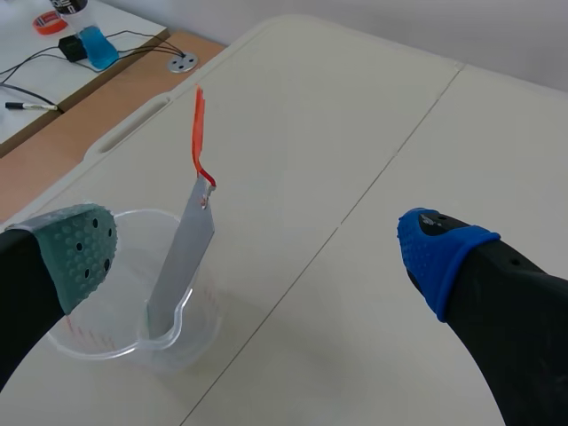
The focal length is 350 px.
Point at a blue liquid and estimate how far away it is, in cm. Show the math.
Pixel: (101, 52)
Edges: (87, 54), (106, 39)
Span in the image = √((106 - 87)² + (54 - 39)²) = 24 px
Actual span ≈ 6.0 cm
Distance = focal length × actual span / span in the image = 350 × 6.0 / 24 = 87.5 cm
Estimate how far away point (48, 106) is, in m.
0.785
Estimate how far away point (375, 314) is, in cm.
25.5
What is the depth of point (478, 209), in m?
0.289
